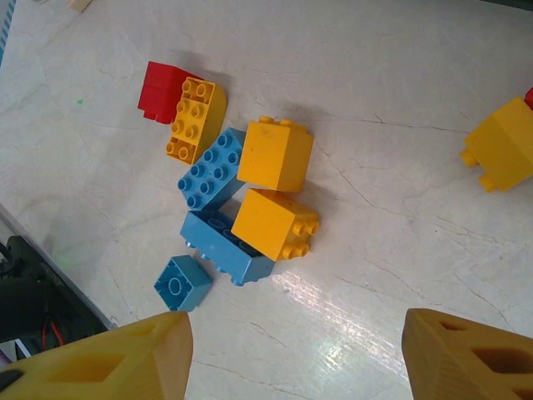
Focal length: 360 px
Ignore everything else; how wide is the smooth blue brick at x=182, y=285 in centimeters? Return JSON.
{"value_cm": 3.7}
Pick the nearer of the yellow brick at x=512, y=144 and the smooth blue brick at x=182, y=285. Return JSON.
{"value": "yellow brick"}
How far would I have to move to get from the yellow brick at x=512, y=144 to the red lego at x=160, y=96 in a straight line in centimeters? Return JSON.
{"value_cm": 23.3}
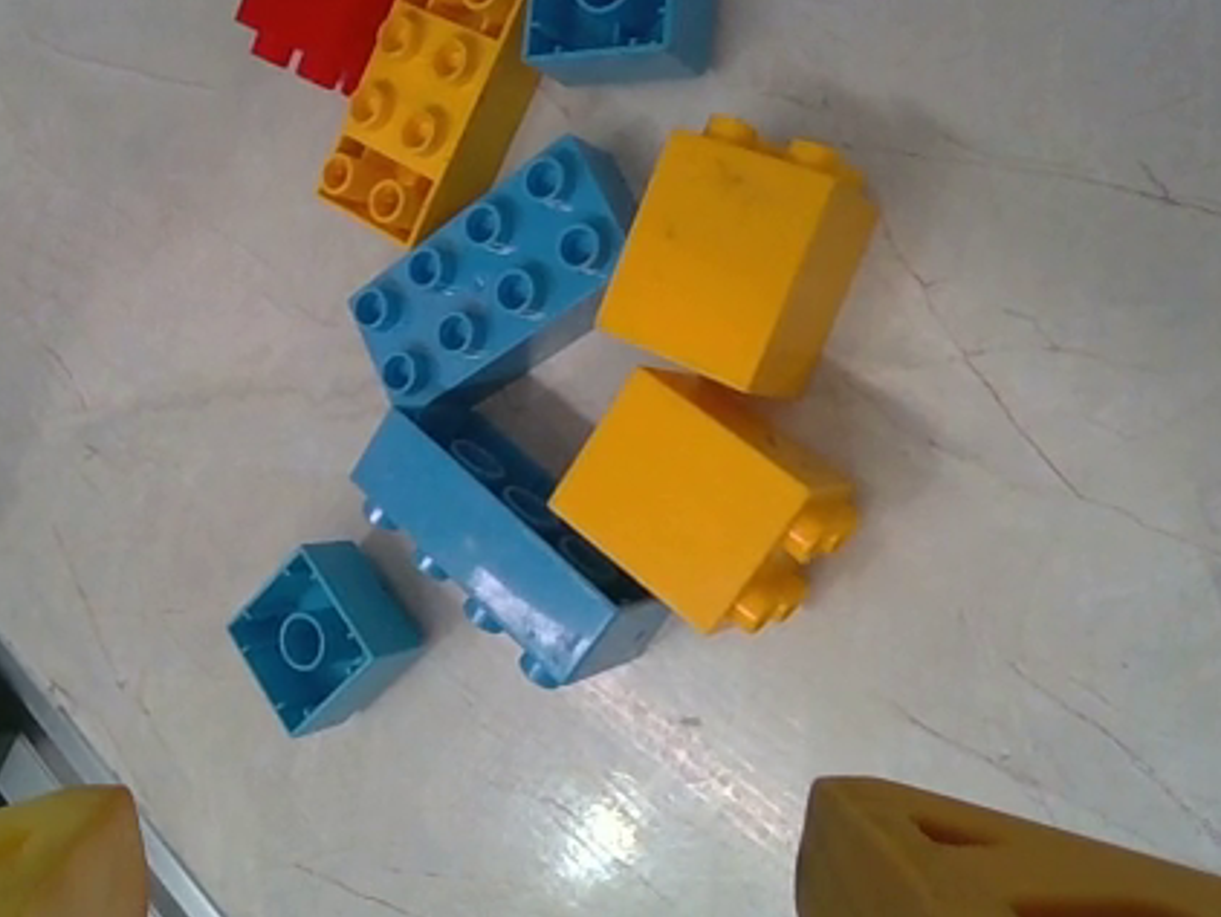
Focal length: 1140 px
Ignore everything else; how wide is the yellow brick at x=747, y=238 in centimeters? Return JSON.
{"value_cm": 4.1}
